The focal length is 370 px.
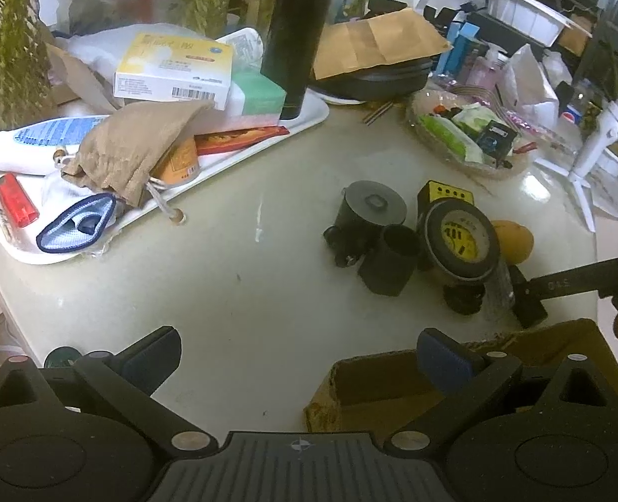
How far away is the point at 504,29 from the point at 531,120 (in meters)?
0.250

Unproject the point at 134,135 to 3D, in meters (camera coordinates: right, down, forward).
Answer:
(-0.138, -0.092, 0.263)

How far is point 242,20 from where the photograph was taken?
0.741m

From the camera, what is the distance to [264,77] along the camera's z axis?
0.414 meters

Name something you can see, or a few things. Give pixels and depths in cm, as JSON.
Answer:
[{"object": "cardboard box", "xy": [378, 387], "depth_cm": 21.6}]

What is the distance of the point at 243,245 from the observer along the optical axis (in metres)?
0.315

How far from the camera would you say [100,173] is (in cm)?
24.3

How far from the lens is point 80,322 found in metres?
0.229

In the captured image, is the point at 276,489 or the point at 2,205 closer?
the point at 276,489

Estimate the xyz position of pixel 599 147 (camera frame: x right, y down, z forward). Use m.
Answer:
(0.516, -0.180, 0.490)

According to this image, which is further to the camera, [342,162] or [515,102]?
[515,102]

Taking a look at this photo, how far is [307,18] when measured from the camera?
1.217 feet

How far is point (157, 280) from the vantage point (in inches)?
10.67

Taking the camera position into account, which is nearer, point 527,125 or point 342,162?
point 342,162

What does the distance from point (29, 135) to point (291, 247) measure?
282 mm

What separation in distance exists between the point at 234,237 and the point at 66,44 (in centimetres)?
33.2

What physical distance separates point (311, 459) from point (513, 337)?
0.209m

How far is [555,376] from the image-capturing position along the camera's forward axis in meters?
0.074
